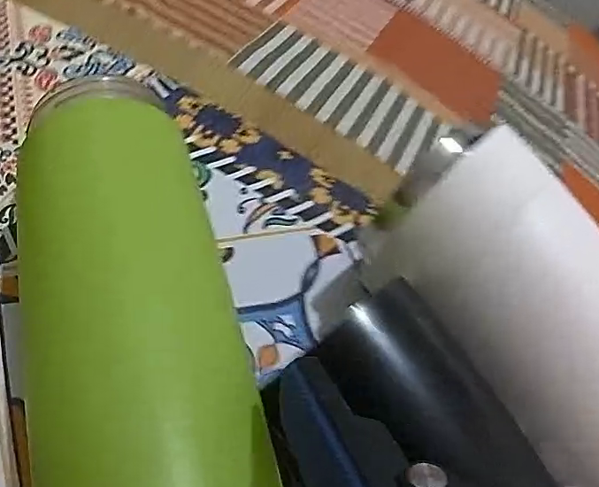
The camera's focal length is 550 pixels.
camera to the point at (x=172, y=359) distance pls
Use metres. 0.121
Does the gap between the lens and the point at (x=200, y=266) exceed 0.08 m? Yes.
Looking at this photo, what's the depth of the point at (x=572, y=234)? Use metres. 0.168
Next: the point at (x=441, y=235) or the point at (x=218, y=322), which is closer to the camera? point at (x=218, y=322)
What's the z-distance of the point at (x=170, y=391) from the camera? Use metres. 0.116
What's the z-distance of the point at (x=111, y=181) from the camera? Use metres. 0.144
